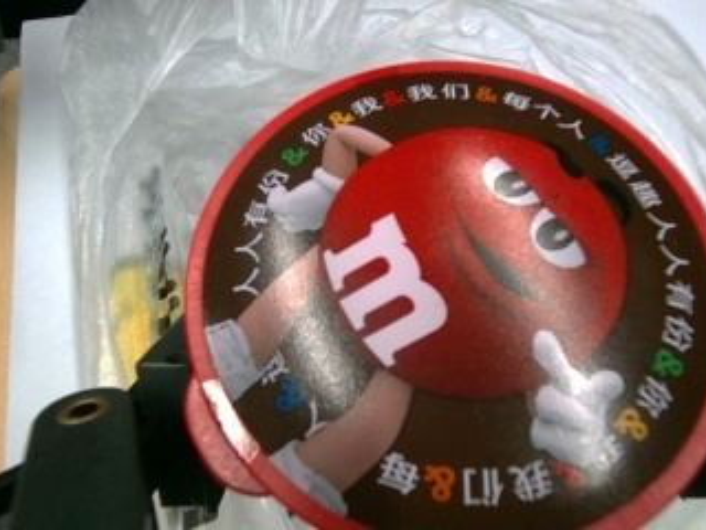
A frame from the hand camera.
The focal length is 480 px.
Tell me the distance from the viewpoint to the surface at 358,456. (Unit: inches) Format: JSON Answer: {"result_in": 2.5}
Tell me the distance from the viewpoint to the cartoon lid at 462,299. (Unit: inches) Format: JSON Answer: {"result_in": 2.9}
Tell me the distance from the viewpoint to the surface at 651,118. (Unit: inches) Format: JSON Answer: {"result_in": 6.9}
